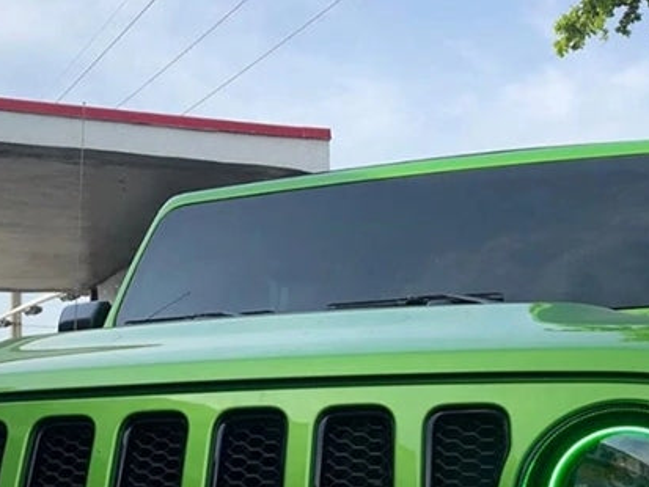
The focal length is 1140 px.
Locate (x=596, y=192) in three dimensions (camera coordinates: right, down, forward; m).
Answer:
(0.79, -0.15, 3.40)

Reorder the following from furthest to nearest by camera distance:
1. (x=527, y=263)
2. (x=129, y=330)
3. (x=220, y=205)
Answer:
1. (x=220, y=205)
2. (x=527, y=263)
3. (x=129, y=330)

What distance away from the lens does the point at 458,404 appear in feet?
5.07

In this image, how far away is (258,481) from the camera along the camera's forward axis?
5.22 feet

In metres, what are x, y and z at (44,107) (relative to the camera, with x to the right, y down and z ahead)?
(-3.11, -1.51, 12.66)

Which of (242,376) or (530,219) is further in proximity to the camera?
(530,219)

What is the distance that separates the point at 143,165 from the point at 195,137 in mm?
822

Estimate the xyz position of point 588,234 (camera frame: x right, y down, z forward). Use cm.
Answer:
(74, -2, 325)

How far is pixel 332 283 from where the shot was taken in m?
3.28

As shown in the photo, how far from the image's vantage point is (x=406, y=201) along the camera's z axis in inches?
137

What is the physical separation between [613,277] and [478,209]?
0.45 metres

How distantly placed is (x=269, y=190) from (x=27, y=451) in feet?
7.06

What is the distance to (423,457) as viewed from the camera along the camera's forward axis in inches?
59.9

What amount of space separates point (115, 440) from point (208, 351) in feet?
0.67

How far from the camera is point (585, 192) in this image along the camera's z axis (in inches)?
134

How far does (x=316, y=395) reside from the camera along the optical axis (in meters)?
1.58

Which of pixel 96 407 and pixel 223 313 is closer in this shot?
pixel 96 407

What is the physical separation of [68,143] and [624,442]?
11.9 metres

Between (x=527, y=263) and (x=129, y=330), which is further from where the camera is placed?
(x=527, y=263)

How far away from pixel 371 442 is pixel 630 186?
2077mm

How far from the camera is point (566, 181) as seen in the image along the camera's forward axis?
3453 millimetres

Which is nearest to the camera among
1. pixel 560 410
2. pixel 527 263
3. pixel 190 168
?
pixel 560 410

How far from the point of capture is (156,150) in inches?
523
